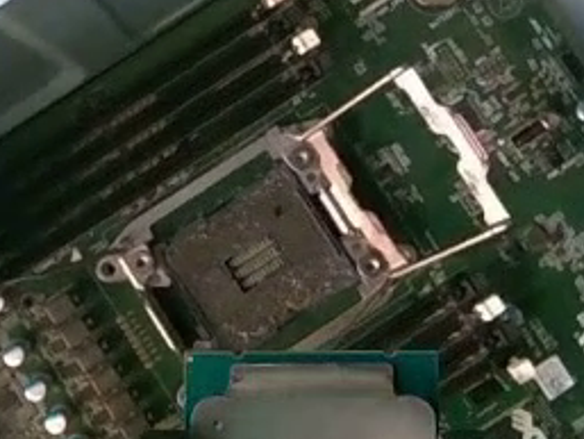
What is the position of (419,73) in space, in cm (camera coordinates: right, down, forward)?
(4.8, -5.5, 33.7)

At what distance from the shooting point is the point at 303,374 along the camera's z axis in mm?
167

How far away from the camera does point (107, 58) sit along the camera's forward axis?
32.2 centimetres

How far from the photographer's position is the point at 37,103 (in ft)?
1.09

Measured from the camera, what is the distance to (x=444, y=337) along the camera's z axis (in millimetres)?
336

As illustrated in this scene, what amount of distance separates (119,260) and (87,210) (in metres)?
0.02

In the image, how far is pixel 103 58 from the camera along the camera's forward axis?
0.32 m

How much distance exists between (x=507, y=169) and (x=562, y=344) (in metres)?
0.07

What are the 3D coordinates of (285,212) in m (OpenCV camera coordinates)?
(-0.003, -0.003, 0.333)

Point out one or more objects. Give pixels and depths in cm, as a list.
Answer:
- cpu cover [457, 139]: 33.3 cm

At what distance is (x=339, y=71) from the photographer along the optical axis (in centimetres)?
33.6

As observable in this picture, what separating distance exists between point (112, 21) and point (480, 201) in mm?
145

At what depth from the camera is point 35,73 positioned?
0.969 feet

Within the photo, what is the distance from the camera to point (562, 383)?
1.119 ft
